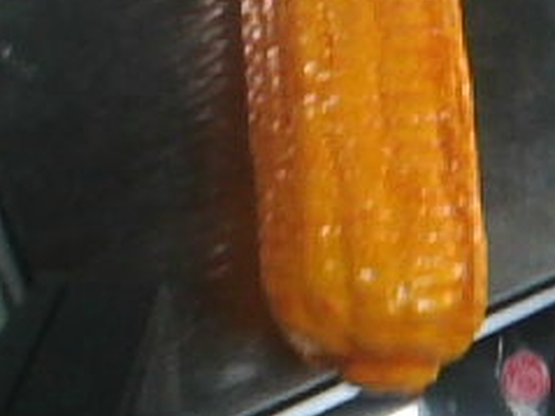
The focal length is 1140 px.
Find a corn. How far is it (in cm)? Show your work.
Location: (351, 22)
Edge pixels: (245, 49), (460, 31)
Span in pixels = √((460 − 245)² + (49 − 31)²) = 216 px
True span ≈ 4.0 cm
Depth = focal length × true span ÷ span in pixels = 1140 × 4.0 ÷ 216 = 21.1 cm
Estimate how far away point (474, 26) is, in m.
0.25
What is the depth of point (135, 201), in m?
0.21
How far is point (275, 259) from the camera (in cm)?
19.4
